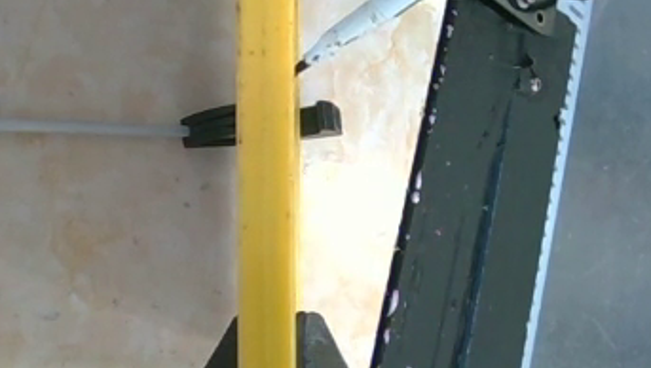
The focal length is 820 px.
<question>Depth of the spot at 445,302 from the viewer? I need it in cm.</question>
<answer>46.5 cm</answer>
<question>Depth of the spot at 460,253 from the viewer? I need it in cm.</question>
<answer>47.5 cm</answer>
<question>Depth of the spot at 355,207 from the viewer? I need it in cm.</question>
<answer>42.4 cm</answer>
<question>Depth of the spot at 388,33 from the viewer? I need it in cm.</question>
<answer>44.6 cm</answer>
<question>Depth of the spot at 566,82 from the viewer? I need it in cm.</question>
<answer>54.9 cm</answer>
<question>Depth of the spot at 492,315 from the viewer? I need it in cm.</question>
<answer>48.7 cm</answer>
